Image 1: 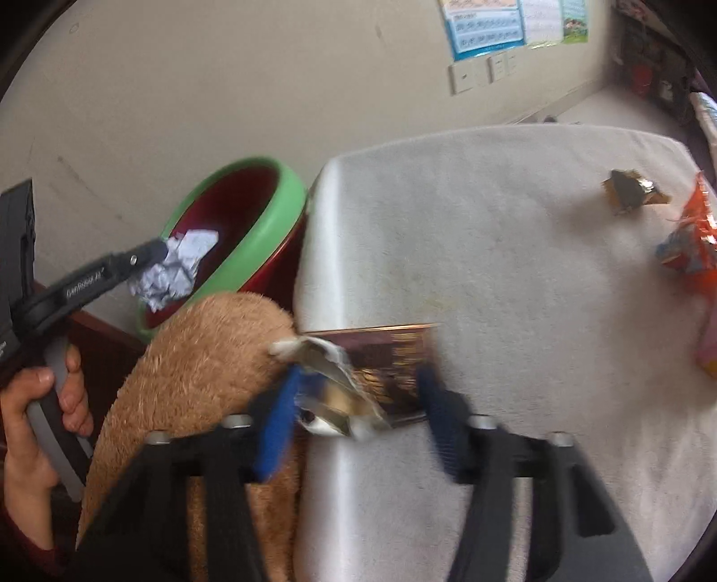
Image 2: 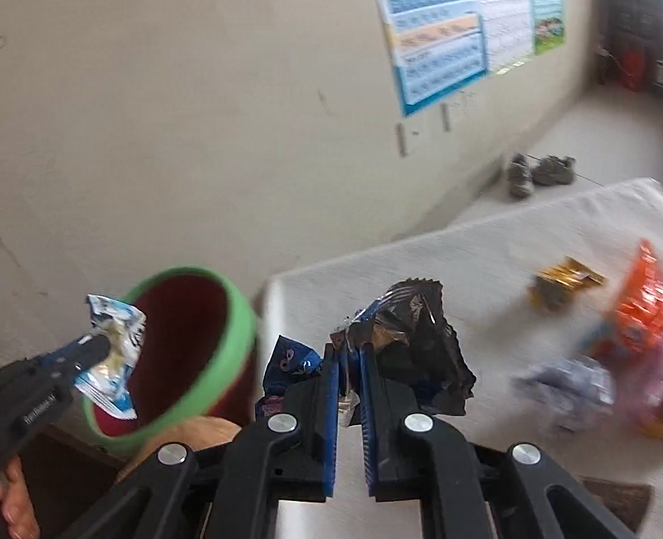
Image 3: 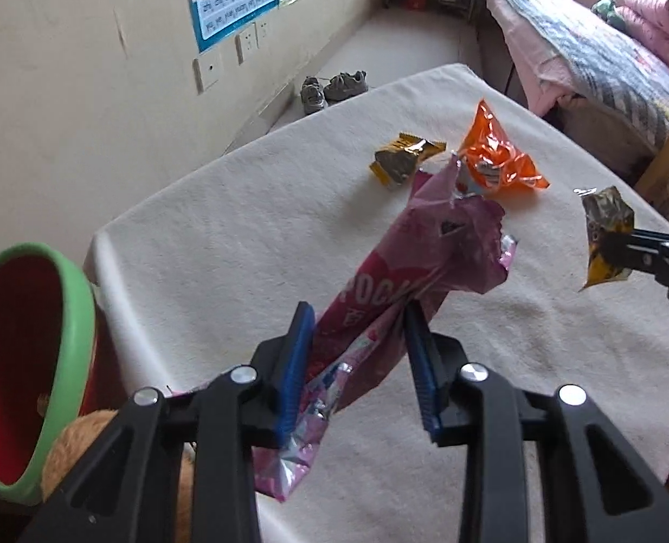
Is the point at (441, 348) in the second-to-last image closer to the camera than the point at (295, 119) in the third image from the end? yes
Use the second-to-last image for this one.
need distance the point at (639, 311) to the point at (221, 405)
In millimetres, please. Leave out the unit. 361
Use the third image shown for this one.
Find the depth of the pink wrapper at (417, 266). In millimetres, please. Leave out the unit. 109
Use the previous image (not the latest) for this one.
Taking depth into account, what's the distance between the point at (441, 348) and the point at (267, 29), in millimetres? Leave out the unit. 564
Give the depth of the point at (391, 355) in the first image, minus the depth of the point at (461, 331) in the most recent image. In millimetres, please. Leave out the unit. -107
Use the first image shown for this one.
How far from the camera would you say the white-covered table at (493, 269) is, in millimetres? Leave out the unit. 167
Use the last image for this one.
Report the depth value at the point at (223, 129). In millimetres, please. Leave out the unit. 806
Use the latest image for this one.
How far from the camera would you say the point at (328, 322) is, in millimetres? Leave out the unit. 122
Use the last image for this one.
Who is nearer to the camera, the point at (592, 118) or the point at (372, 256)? point at (372, 256)
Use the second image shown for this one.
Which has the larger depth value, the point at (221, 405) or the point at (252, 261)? point at (252, 261)
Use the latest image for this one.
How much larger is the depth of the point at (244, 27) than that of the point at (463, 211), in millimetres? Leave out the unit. 583
